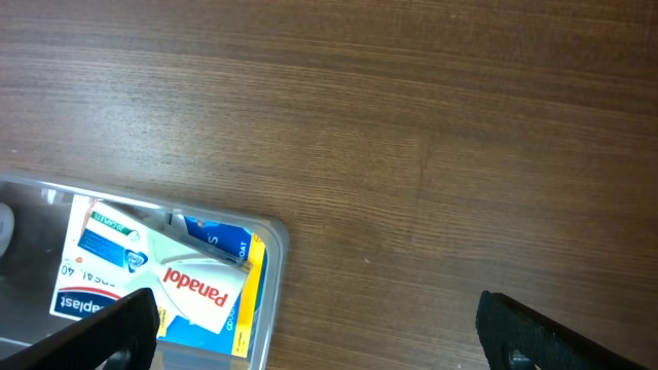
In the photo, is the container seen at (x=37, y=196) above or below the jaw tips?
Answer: Above.
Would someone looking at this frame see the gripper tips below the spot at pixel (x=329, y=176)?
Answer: Yes.
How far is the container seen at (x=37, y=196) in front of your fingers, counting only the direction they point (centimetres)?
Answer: Roughly 20.7 centimetres.
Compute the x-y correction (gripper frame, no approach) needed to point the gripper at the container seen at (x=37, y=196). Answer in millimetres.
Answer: Left by 276 millimetres; down by 70 millimetres.
